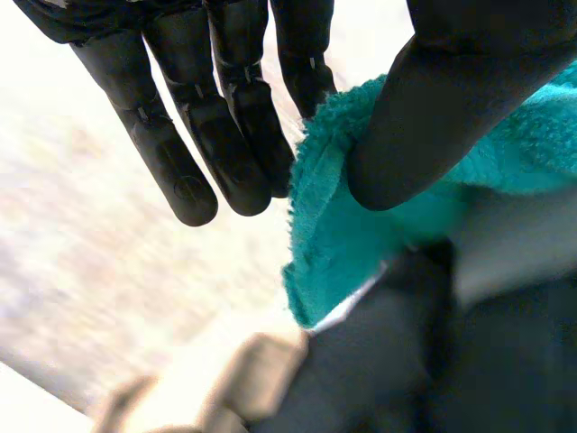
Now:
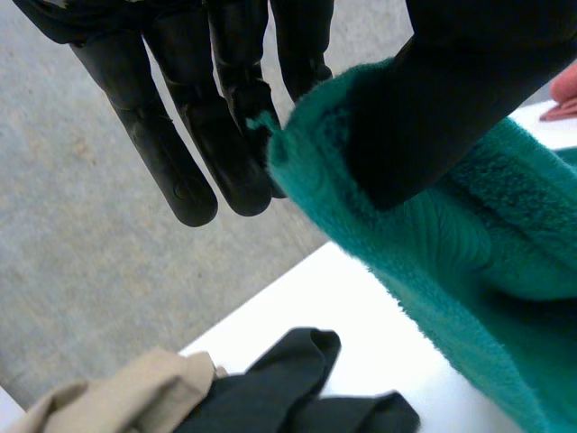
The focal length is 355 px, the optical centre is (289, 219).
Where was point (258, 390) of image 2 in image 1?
[369, 328]
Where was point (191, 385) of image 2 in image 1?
[282, 348]
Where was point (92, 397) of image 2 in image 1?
[166, 387]
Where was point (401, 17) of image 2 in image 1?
out of view
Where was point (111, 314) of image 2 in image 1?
[170, 312]
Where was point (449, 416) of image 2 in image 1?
out of view
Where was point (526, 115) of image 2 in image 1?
out of view
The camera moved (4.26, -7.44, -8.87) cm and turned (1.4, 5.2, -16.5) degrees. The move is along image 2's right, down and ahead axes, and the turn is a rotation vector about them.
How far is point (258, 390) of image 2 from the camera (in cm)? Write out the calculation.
Match in image 1: (369, 328)
Lens distortion: small
Without the rotation = (369, 328) rotated by (-1.4, -5.2, 16.5) degrees = (302, 350)
Shift in x = 302 - 258 = 44 px
Pixels from centre = 302 - 289 = 13 px
Depth = (focal length * move right - pixels from centre * move ahead) / shift = (355 * 4.26 - 13 * (-8.87)) / 44 = (1512.3 - (-115.31)) / 44 = 1627.61 / 44 = 37.0 cm
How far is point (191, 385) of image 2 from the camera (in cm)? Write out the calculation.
Match in image 1: (282, 348)
Lens distortion: small
Without the rotation = (282, 348) rotated by (-1.4, -5.2, 16.5) degrees = (211, 347)
Shift in y = 347 - 385 = -38 px
Pixels from centre = 347 - 219 = 128 px
Depth = (focal length * move down - pixels from centre * move ahead) / shift = (355 * (-7.44) - 128 * (-8.87)) / (-38) = (-2641.2 - (-1135.36)) / (-38) = -1505.84 / (-38) = 39.6 cm
